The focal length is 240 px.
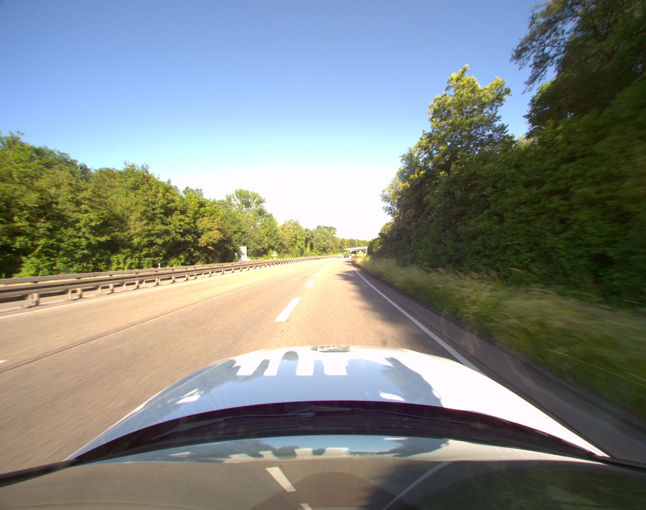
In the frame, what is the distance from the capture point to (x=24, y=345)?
427cm

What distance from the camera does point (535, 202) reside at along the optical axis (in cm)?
765

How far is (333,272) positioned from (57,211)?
94.0ft

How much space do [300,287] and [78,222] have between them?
3011 cm

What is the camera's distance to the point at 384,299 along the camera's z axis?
323 inches

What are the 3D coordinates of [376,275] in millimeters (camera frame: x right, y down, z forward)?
(2891, 1256, 14297)

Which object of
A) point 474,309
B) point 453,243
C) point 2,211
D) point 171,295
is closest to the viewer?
point 474,309

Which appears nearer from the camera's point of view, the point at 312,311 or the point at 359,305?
the point at 312,311

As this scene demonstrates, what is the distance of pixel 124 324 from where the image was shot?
5.49 metres

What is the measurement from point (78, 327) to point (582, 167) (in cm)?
1276

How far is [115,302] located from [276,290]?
558cm

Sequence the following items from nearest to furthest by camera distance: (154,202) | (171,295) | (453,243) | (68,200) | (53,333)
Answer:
(53,333)
(171,295)
(453,243)
(68,200)
(154,202)

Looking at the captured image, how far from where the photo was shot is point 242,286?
1227cm

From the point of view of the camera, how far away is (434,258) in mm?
14709

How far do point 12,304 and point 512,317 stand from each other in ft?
61.3

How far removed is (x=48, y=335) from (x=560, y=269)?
12.5 meters

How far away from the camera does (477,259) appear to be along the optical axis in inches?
411

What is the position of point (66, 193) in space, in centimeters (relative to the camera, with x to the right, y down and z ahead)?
(-2837, -641, 2628)

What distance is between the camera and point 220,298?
8.87 metres

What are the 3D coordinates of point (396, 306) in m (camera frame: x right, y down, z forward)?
(2.03, 1.53, 7.12)

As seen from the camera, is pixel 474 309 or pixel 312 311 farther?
pixel 312 311

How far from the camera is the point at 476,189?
35.4ft

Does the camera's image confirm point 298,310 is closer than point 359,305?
Yes
